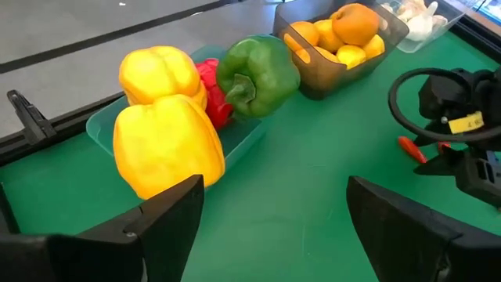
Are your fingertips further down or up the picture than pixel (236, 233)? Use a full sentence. The fingertips are further up in the picture.
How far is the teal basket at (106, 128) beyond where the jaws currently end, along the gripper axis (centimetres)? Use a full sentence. To be level with the teal basket at (106, 128), the gripper must still advance 13.6 cm.
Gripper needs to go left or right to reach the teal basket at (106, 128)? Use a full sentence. The side of the gripper that the teal basket at (106, 128) is on is the left.
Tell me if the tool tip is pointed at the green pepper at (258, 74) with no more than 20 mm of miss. no
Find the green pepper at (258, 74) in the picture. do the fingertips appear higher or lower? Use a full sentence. In the picture, the fingertips appear lower than the green pepper at (258, 74).
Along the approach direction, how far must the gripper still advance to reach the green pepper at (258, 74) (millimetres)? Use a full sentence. The axial distance from the jaws to the green pepper at (258, 74) is 135 mm.
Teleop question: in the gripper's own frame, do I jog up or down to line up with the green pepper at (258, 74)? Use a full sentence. To aim directly at the green pepper at (258, 74), the end effector must shift, in its own frame, up.
